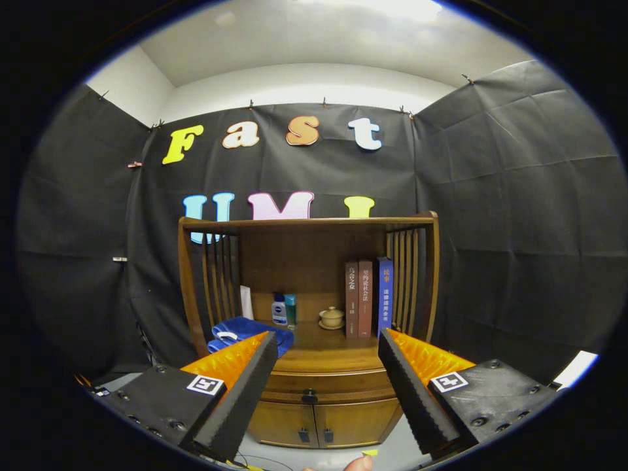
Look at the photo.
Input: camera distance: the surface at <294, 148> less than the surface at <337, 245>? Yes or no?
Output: No
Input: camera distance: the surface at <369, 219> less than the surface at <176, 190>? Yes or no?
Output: Yes
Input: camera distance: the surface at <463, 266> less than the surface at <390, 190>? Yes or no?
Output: Yes
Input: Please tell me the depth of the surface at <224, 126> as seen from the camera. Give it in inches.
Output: 45.8 inches
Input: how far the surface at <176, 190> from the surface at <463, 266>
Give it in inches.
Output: 65.0 inches
